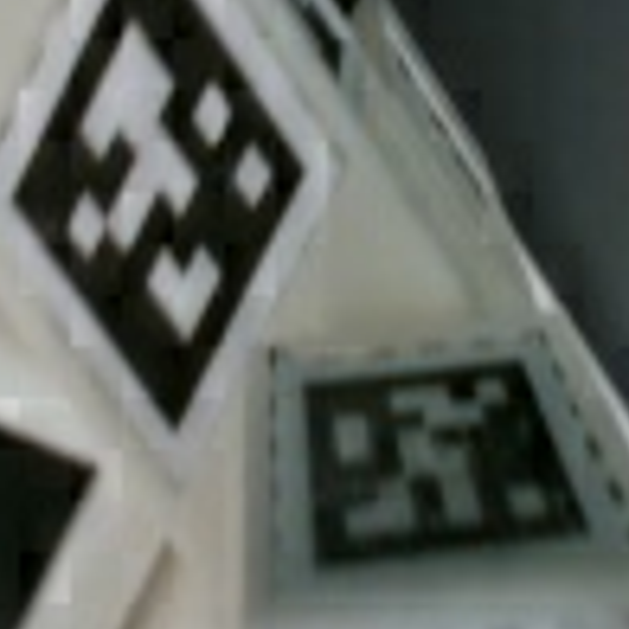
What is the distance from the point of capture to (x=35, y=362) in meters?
0.116

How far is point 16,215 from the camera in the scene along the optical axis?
0.355 feet

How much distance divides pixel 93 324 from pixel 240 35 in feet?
0.078

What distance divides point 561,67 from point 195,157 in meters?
0.110

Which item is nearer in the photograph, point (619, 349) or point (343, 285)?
point (343, 285)

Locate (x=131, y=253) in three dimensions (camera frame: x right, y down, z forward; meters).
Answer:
(-0.019, -0.004, 0.108)

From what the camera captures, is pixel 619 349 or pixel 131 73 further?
pixel 619 349

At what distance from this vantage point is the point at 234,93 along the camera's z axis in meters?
0.105

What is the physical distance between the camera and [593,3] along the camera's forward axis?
194mm

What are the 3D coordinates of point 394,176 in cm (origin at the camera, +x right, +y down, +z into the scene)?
(0.9, -0.8, 10.7)

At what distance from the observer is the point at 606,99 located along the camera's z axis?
0.646 ft

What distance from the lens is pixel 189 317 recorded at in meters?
0.109

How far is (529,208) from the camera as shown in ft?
0.659

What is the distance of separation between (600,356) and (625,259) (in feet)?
0.041

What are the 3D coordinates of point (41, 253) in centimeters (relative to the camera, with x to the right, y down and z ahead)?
(-2.9, -0.4, 10.9)

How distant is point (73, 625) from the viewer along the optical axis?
0.124 m

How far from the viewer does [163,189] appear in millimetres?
107

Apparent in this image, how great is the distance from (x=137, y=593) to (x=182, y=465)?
1.4 cm
